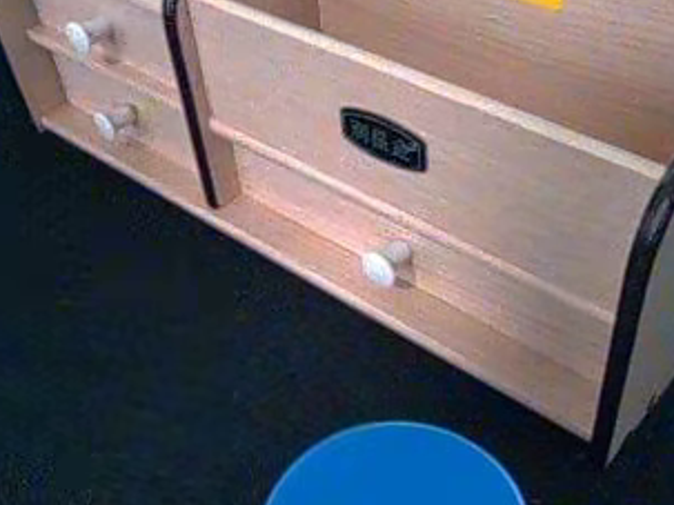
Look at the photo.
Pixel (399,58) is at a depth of 30 centimetres.
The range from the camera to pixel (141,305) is 30 centimetres.
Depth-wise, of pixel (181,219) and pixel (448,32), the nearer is pixel (448,32).
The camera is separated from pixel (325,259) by 30 centimetres.
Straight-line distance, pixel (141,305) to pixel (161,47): 9 centimetres.
